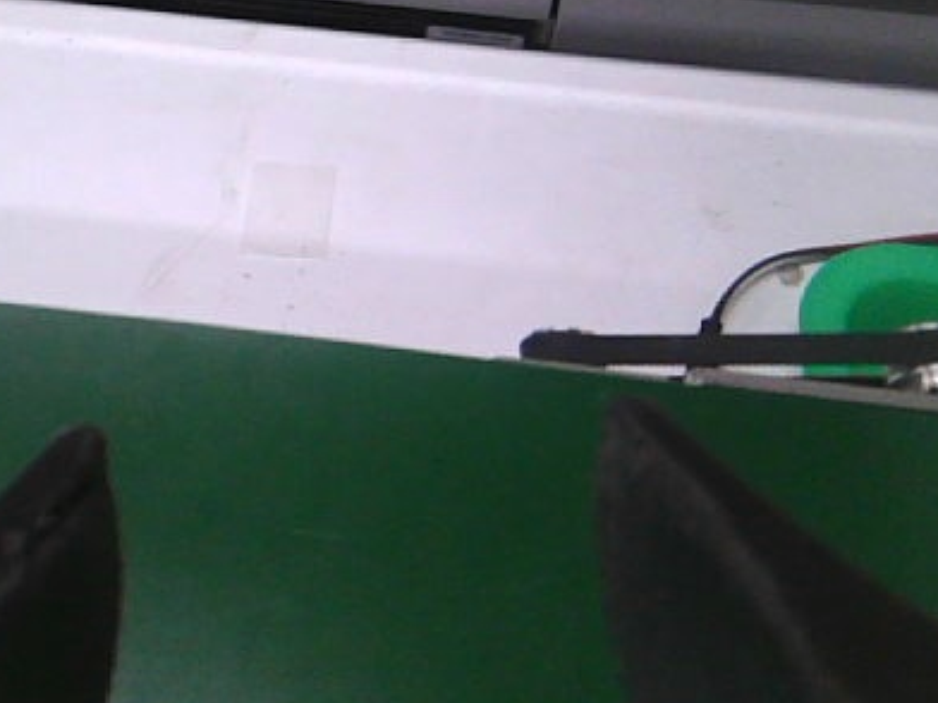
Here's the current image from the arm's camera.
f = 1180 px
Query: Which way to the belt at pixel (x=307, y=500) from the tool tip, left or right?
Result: left
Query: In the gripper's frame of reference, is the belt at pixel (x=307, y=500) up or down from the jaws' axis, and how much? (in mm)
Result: down by 98mm
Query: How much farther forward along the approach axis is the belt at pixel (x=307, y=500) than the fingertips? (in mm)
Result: 138mm
